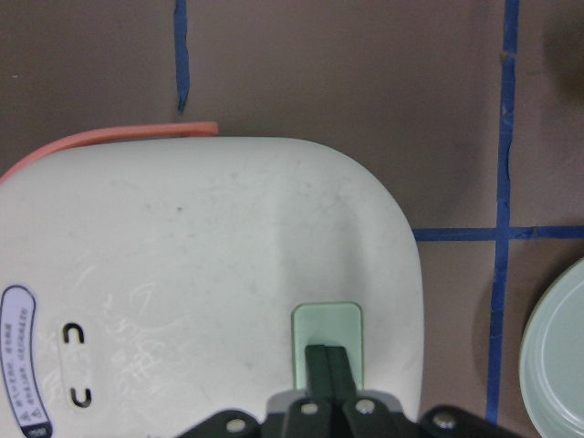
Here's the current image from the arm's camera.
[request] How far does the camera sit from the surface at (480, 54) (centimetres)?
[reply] 31.0 cm
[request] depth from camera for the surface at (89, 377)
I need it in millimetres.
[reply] 159 mm
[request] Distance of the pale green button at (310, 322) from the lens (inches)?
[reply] 6.0 in
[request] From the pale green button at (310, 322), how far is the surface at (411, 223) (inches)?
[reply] 7.8 in
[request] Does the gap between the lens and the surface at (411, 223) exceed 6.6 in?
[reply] Yes
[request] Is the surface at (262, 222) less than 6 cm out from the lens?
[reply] No
